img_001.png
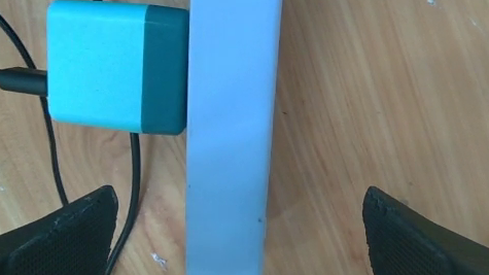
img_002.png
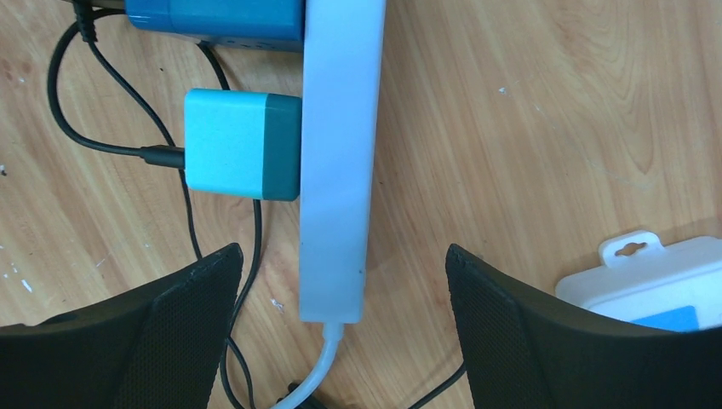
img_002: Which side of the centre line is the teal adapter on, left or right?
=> Left.
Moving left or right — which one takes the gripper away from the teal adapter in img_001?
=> Right.
